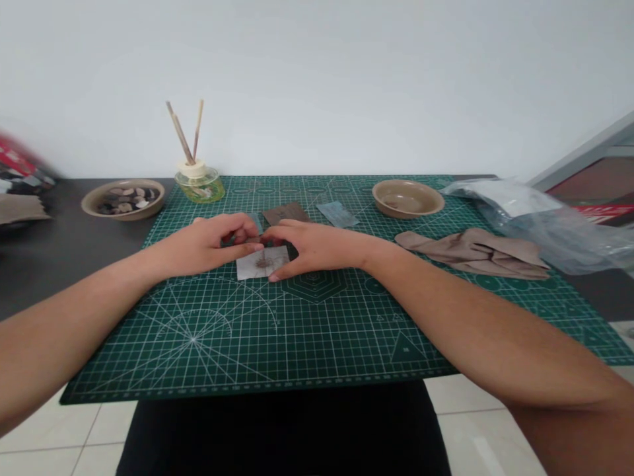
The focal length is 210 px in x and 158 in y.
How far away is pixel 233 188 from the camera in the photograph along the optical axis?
389mm

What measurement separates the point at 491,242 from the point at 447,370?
8.86 inches

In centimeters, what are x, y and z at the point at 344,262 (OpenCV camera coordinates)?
(2.8, 3.5, 22.6)

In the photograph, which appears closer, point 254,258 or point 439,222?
point 254,258

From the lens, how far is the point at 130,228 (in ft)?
1.029

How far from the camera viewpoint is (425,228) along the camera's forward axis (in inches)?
14.53

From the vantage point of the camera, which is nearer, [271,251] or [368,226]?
[271,251]

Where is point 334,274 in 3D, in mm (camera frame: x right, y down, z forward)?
(22, 65, 284)

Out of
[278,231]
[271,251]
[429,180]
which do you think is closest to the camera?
[278,231]

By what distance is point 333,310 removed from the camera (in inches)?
9.90

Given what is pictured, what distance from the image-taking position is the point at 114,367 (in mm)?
182

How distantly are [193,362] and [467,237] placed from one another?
1.365 ft

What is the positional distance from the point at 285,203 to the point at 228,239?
0.499 ft

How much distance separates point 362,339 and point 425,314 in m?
0.077

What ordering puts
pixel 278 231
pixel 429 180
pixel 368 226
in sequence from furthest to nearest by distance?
pixel 429 180 → pixel 368 226 → pixel 278 231

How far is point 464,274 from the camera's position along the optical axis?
12.16 inches

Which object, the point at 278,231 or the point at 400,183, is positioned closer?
the point at 278,231

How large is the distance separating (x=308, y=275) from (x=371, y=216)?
18.8cm

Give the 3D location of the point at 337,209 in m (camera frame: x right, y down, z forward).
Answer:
(0.035, -0.068, 0.378)

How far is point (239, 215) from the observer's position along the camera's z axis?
0.237 m

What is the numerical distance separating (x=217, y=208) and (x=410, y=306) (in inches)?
13.45

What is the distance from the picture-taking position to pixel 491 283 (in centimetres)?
30.5

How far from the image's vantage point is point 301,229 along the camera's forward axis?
25.0cm
